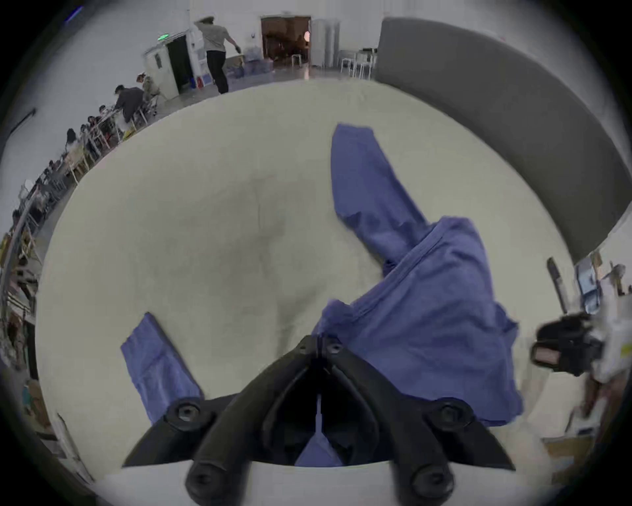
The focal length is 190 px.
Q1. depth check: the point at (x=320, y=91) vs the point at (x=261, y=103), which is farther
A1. The point at (x=320, y=91)

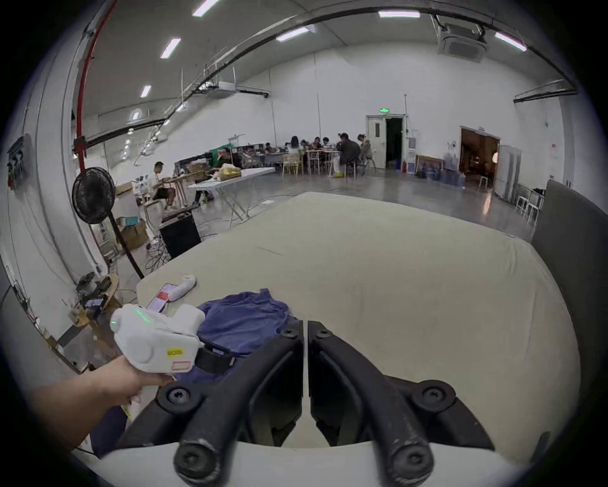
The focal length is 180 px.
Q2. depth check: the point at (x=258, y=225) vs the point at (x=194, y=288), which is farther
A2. The point at (x=258, y=225)

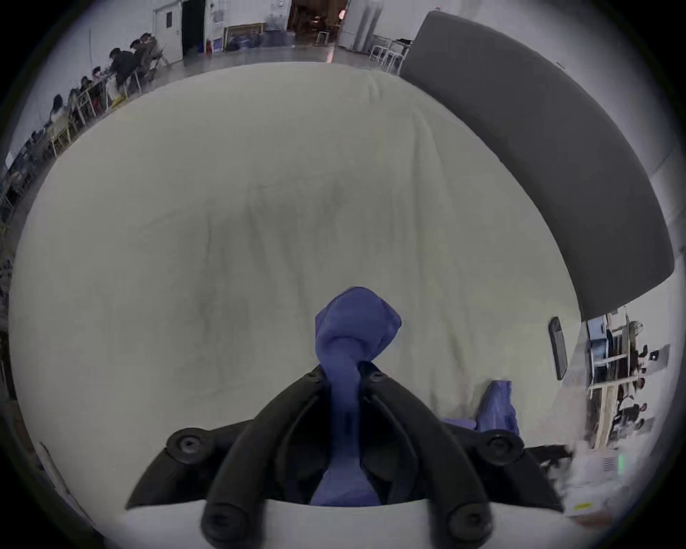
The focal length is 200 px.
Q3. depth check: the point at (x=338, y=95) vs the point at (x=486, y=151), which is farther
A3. The point at (x=486, y=151)

